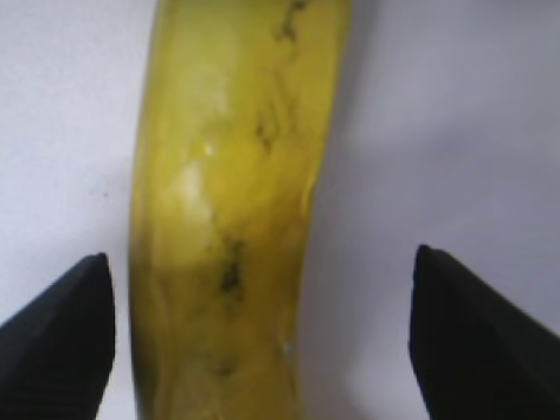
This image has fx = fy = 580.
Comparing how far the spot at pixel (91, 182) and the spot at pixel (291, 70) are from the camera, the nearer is the spot at pixel (291, 70).
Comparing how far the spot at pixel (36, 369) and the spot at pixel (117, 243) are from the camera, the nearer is the spot at pixel (36, 369).
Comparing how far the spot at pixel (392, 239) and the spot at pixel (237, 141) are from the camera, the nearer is the spot at pixel (237, 141).
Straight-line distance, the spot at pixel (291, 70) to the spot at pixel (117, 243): 0.07 meters.
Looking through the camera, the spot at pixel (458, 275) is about 0.11 meters away.
